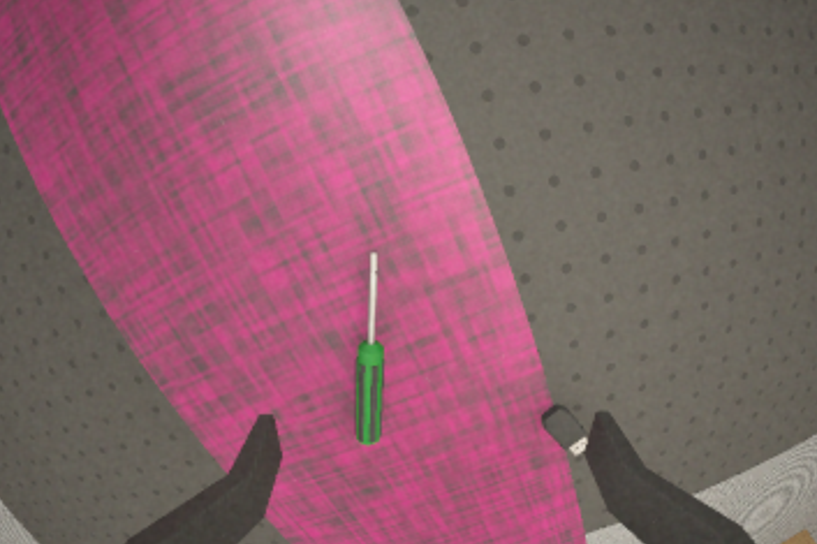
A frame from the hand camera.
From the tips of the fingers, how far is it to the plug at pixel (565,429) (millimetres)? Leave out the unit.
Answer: 163
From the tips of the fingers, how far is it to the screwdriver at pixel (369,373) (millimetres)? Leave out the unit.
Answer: 108
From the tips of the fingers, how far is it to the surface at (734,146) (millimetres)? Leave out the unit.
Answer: 228
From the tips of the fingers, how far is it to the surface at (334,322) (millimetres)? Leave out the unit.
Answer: 120
